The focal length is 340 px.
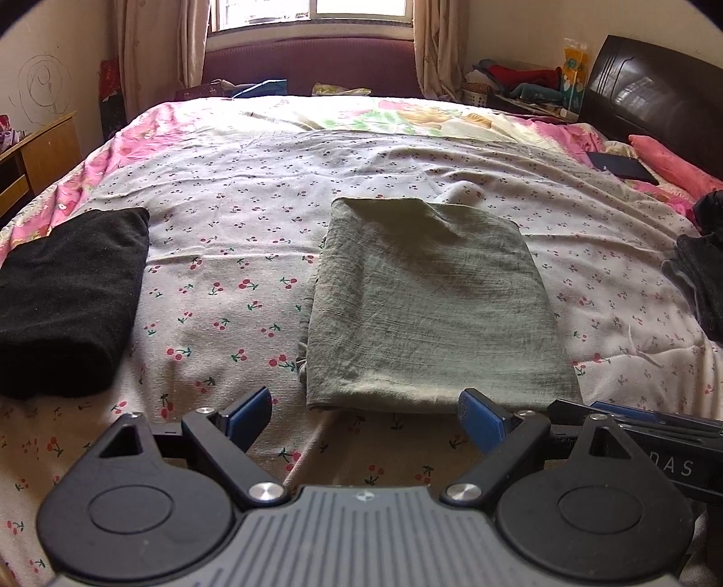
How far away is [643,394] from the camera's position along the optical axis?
20.9cm

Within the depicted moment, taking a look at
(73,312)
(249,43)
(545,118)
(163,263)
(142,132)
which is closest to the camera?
(73,312)

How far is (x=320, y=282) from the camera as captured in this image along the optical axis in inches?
9.41

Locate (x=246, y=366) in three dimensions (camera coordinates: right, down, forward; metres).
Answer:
(-0.084, 0.037, 0.229)

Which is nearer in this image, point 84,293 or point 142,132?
point 84,293

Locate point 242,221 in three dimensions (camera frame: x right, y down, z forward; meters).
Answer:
(-0.139, -0.106, 0.359)

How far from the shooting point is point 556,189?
473 mm

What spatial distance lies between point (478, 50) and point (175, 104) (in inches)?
76.11

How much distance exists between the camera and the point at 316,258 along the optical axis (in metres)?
0.322

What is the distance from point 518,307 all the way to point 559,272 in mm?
116

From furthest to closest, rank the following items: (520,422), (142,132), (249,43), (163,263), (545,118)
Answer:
1. (249,43)
2. (545,118)
3. (142,132)
4. (163,263)
5. (520,422)

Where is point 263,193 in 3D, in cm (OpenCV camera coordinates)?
(-13.7, -16.4, 42.3)

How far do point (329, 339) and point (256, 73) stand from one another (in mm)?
2189

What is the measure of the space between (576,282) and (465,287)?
153 mm

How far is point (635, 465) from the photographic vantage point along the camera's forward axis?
55 mm

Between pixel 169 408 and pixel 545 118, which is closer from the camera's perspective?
pixel 169 408

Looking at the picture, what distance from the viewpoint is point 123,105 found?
1.493 metres

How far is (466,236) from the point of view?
30.2 centimetres

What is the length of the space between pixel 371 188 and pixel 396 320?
27.3 centimetres

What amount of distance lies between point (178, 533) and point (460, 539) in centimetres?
4.9

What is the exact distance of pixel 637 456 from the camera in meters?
0.060

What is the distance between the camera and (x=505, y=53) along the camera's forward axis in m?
1.639

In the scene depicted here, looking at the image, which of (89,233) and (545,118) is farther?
(545,118)
